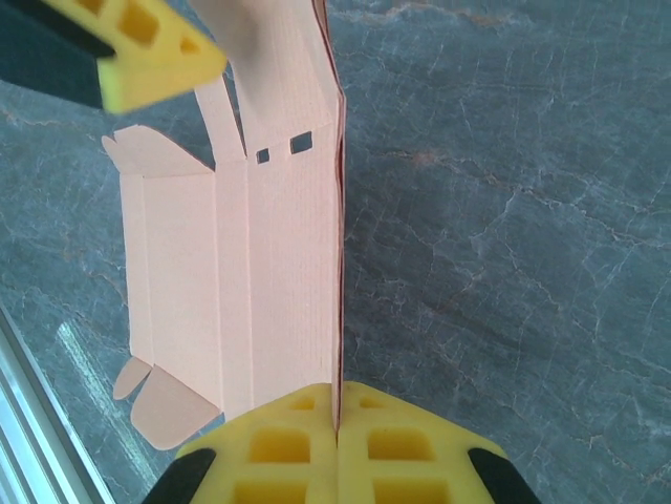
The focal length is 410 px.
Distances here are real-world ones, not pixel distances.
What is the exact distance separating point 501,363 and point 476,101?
168 mm

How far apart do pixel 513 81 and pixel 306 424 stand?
263 millimetres

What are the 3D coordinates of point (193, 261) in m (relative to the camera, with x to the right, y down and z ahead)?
(-0.094, 0.009, 0.262)

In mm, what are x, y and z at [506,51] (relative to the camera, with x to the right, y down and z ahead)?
(109, -128, 265)

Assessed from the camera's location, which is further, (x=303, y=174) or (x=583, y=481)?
(x=583, y=481)

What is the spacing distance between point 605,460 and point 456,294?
12.0 centimetres

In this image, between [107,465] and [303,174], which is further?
[107,465]

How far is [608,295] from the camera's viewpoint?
0.233 metres

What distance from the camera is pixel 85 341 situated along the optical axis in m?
0.352

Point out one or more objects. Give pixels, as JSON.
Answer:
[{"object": "card", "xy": [273, 273]}]

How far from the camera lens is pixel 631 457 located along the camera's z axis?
0.725 ft

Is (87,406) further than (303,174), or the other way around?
(87,406)

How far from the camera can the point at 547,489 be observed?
0.760ft

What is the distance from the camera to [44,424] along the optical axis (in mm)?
353

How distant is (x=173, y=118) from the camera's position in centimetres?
34.9

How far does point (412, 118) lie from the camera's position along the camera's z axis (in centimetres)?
28.1

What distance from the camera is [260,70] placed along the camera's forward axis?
0.475 ft

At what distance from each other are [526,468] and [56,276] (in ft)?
1.330
